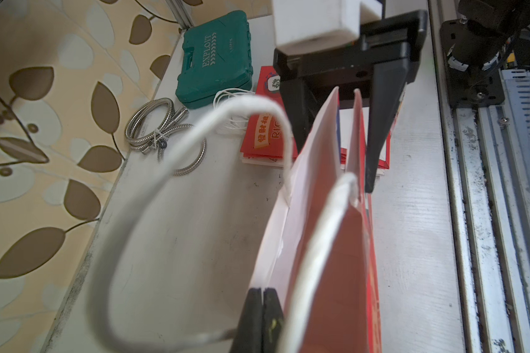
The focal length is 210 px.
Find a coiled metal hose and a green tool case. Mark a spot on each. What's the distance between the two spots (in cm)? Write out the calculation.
Coiled metal hose: at (154, 140), depth ≈ 51.8 cm
Green tool case: at (216, 45), depth ≈ 53.5 cm
Offset in the image plane ≈ 27.6 cm
Depth offset = 53.5 - 51.8 = 1.7 cm
Total distance = √(offset in the image plane² + depth offset²) = √(27.6² + 1.7²) = 27.7 cm
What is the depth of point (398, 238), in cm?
31.8
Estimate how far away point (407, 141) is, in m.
0.37
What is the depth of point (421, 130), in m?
0.37
